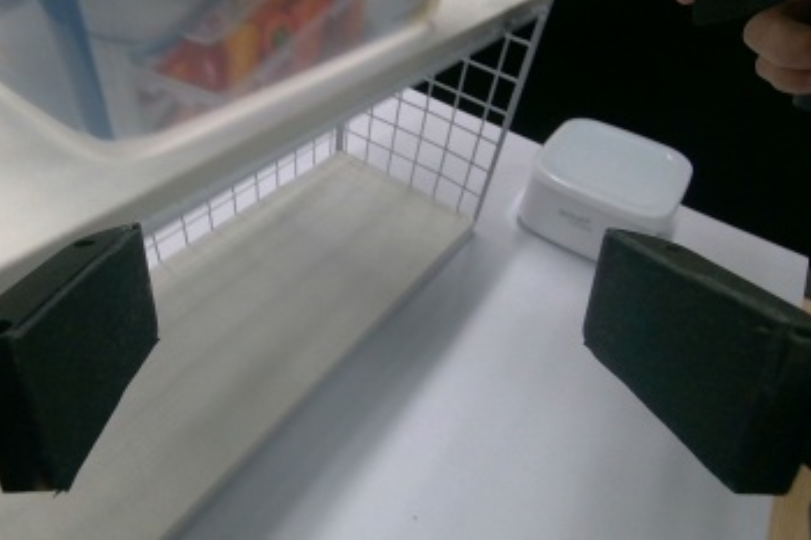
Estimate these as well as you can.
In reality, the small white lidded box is 11 cm wide.
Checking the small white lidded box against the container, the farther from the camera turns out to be the small white lidded box.
